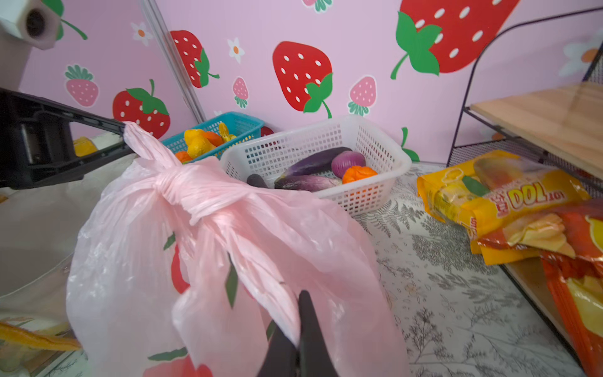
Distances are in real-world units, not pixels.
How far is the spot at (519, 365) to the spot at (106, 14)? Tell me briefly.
Just about 41.7 inches.
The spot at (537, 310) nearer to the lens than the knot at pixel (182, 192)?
nope
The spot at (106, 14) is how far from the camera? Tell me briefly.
Roughly 23.4 inches.
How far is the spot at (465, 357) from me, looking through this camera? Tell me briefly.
Depth: 9.1 inches.
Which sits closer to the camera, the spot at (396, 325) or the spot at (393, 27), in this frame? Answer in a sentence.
Pretty sure it's the spot at (396, 325).
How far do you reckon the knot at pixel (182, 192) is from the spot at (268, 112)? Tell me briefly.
Just about 23.9 inches.
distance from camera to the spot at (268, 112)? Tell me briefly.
Estimated at 27.3 inches.
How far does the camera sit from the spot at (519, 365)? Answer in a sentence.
I'd say 8.6 inches.
